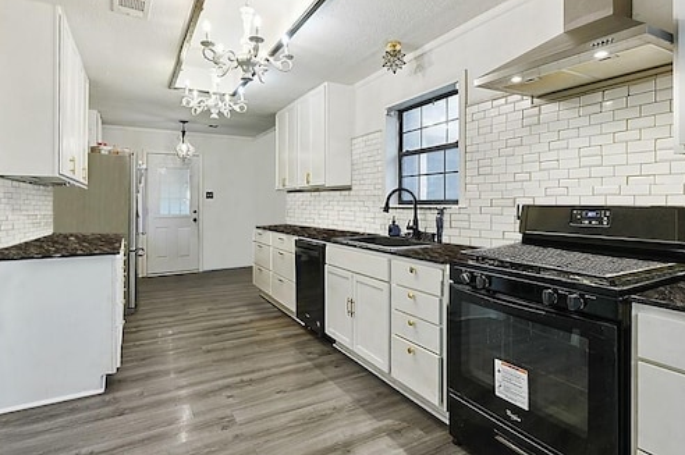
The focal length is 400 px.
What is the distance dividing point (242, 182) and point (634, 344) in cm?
674

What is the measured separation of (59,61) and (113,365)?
6.51ft

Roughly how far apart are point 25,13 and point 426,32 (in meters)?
2.63

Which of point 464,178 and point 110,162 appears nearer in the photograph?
point 464,178

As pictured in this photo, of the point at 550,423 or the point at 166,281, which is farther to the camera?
the point at 166,281

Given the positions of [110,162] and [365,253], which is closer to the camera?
[365,253]

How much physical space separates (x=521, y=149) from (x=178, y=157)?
578cm

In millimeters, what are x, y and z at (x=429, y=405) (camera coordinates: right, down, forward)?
(477, 972, 2227)

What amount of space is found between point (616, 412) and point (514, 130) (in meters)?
1.64

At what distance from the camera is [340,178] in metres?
4.19

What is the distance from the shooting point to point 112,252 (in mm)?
2478

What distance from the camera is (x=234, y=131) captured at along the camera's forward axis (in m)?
6.83

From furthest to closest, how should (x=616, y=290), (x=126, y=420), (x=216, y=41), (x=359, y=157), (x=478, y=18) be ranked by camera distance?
1. (x=359, y=157)
2. (x=216, y=41)
3. (x=478, y=18)
4. (x=126, y=420)
5. (x=616, y=290)

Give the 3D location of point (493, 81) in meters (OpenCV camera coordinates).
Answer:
(0.74, -0.72, 1.94)

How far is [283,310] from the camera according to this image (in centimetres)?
428

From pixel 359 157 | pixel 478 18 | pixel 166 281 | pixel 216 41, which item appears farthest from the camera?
pixel 166 281

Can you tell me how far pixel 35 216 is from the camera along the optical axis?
3.33 metres

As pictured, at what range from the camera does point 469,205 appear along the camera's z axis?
8.99 ft

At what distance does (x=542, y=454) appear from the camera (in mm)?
1533

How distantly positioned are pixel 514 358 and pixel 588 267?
0.46 meters

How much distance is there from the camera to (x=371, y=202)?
3926 millimetres

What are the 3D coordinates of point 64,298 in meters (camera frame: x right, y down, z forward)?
(-1.65, 0.42, 2.41)

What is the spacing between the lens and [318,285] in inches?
134
